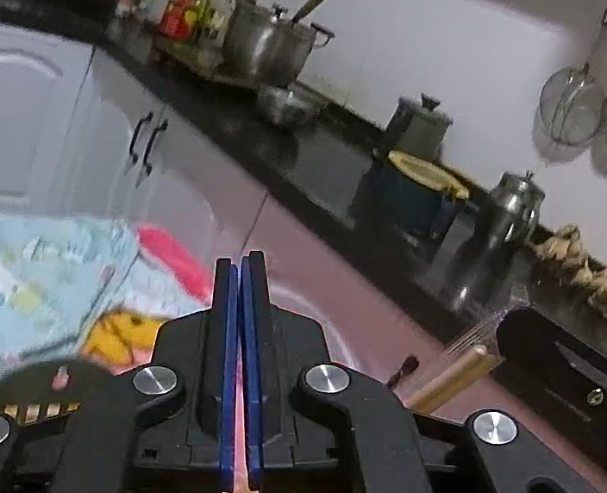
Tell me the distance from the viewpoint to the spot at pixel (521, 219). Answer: I'd say 87.7 cm.
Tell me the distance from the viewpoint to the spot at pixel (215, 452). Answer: I'd say 6.9 cm.
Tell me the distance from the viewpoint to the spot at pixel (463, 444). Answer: I'd say 7.4 cm.
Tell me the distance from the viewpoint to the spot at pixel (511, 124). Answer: I'd say 111.3 cm.
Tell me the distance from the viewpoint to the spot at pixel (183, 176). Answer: I'd say 101.4 cm.
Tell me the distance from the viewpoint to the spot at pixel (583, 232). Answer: I'd say 101.3 cm.
